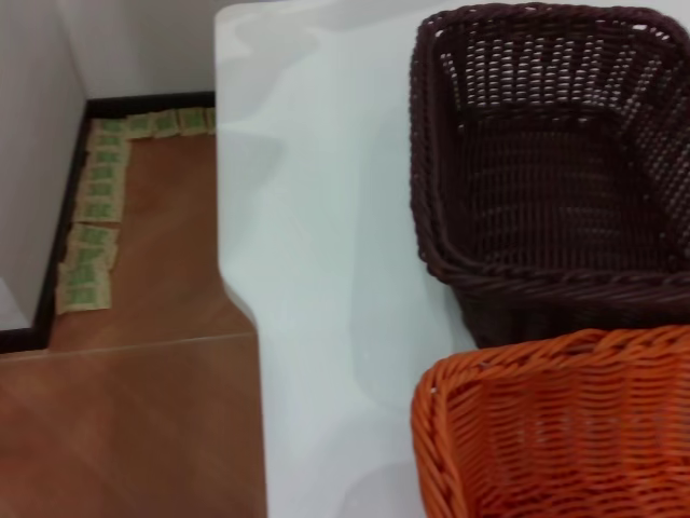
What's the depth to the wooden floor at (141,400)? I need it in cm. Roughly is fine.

Roughly 125 cm from the viewpoint.

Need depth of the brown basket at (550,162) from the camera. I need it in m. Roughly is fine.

0.51 m.

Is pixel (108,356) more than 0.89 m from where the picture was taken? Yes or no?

Yes

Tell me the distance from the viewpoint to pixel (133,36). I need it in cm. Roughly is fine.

Maybe 170 cm.

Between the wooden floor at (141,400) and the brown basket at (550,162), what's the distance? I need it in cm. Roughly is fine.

It comes to 99 cm.

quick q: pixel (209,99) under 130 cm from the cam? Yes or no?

No

